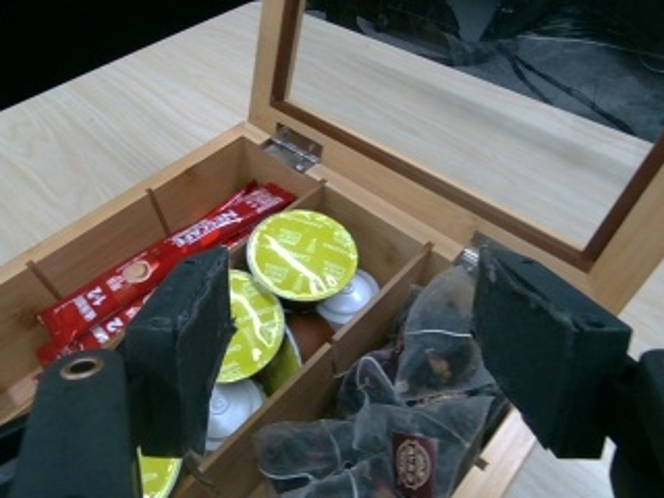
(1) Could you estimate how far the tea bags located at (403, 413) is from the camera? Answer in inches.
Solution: approx. 6.8 inches
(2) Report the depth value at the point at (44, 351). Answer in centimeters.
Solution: approx. 23.0 centimeters
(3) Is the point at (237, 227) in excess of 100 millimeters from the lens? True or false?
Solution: true
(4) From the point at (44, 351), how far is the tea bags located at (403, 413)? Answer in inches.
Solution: approx. 7.4 inches
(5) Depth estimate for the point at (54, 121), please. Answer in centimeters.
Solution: approx. 42.5 centimeters
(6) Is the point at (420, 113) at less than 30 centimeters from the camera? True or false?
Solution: false
